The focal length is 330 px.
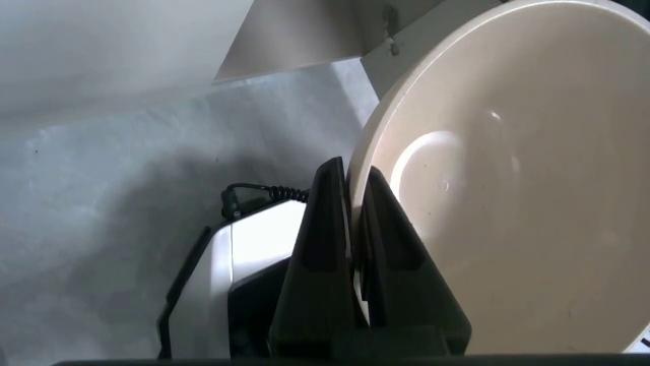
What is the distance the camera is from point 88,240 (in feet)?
1.97

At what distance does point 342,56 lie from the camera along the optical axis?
2.493ft

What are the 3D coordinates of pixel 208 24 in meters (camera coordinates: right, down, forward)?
(-0.121, -0.173, 0.348)

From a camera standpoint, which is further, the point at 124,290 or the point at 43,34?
the point at 124,290

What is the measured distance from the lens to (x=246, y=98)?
76.1 centimetres

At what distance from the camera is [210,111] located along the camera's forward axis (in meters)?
0.72

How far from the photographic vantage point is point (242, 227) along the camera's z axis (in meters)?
0.51

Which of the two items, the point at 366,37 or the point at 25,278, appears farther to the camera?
the point at 366,37

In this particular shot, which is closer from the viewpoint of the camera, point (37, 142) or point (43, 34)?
point (43, 34)

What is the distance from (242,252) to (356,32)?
1.873 ft

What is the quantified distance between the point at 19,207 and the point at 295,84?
0.59 meters

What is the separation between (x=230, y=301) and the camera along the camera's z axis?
0.50 metres

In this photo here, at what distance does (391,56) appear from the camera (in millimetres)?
721

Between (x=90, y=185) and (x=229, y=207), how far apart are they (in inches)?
11.35

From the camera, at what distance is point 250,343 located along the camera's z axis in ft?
1.77

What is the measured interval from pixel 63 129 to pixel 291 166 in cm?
45.0

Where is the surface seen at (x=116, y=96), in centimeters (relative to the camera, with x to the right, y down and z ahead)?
(-29.9, -13.3, 47.4)

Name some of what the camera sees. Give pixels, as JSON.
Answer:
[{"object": "large cream bowl", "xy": [508, 174]}]
